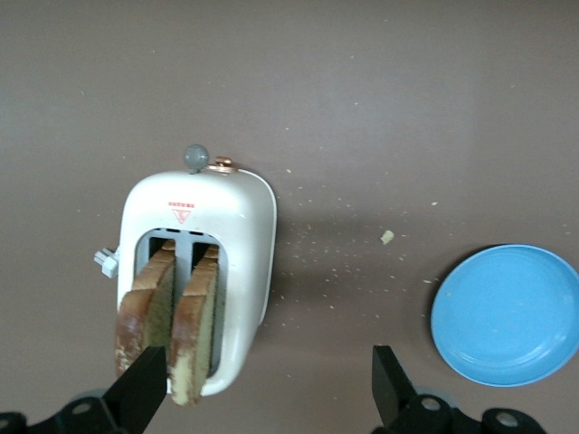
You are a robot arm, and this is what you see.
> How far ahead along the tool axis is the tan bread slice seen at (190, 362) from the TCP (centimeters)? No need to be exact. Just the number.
9
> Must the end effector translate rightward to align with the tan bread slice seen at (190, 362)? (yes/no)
No
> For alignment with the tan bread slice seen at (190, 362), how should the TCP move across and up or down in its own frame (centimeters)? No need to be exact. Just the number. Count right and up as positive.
[-7, -5]
